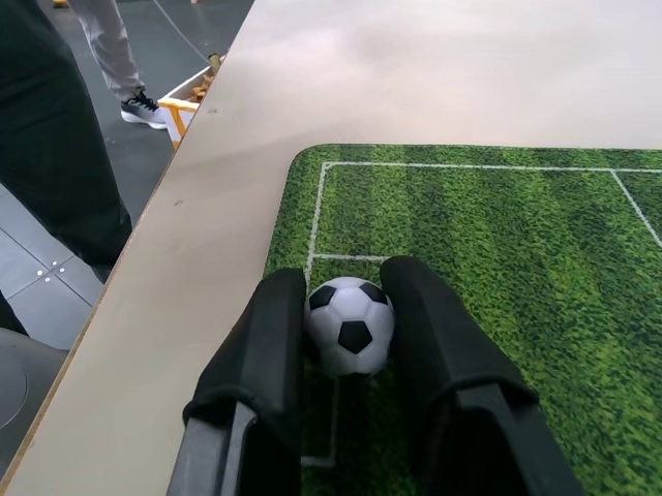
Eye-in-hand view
What's nearer the camera in this picture, the surface at column 622, row 478 or the surface at column 297, row 146?
That's the surface at column 622, row 478.
How far does the surface at column 611, row 344 lie from the point of view of this shot (millimetres)? Roughly is fine.
105mm.
Need depth of the surface at column 570, row 136 from the camera. Answer in millimetres. Roughly is fine.
That's 170mm.
What's the camera depth reading for the surface at column 591, row 157 (millimetres)? Roughly is fine.
Estimated at 157mm.
Depth reading at the surface at column 543, row 403 (millimetres)? Roughly is fine.
Roughly 96mm from the viewpoint.
Q: distance between the surface at column 622, row 478 and the surface at column 570, row 136 (millimetres)? Roughly is fine.
Straight line: 134mm.
How far from the camera would you say the surface at column 610, row 242 is (millimetres)? Roughly is fine.
It's roughly 128mm from the lens.
